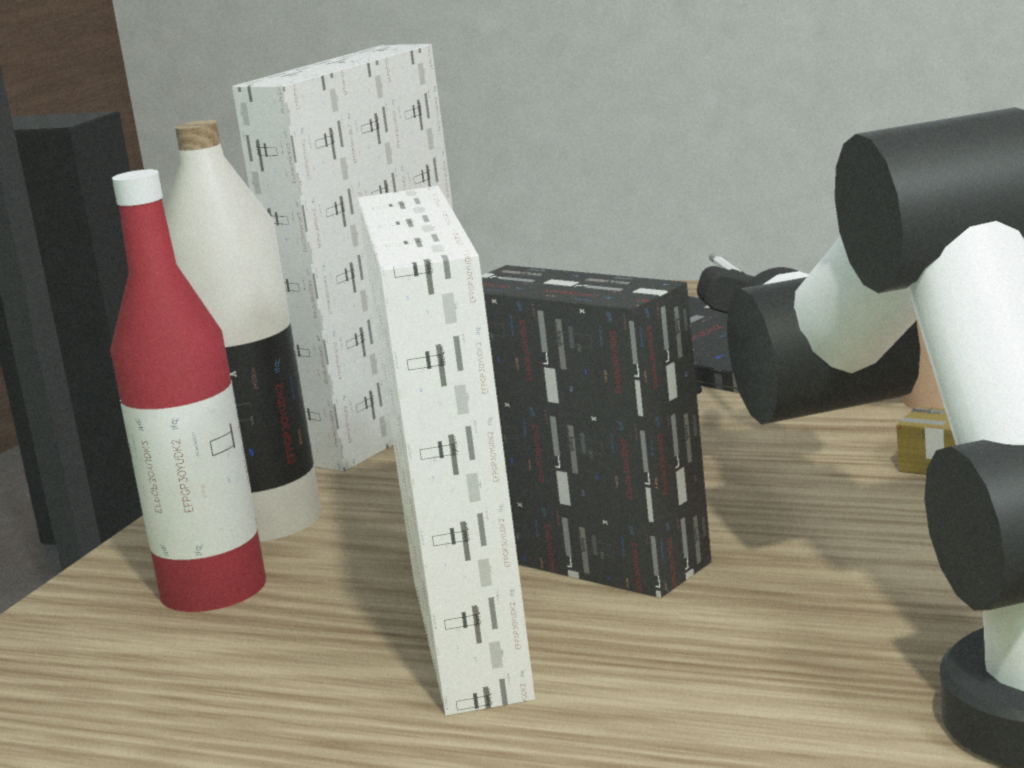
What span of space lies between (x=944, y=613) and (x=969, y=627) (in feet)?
0.078

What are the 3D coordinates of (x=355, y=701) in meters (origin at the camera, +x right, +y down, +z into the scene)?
(-0.095, 0.193, 1.048)

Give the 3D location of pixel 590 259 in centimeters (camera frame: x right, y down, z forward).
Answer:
(18.6, -29.5, 409.3)

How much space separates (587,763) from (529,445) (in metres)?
0.273

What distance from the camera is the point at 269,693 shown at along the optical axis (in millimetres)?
1071

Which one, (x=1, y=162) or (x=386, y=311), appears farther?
(x=1, y=162)

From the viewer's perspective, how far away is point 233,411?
3.889 feet

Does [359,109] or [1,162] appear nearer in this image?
[359,109]

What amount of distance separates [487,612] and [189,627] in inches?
10.67

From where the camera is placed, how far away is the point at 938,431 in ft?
4.124

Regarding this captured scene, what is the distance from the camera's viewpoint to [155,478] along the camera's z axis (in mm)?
1170

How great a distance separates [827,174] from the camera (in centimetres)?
377.2

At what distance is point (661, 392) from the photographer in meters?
1.104

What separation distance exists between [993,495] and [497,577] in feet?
0.955

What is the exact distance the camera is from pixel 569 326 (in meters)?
1.107

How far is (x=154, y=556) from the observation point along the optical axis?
1.202 metres

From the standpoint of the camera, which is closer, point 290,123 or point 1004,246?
point 1004,246
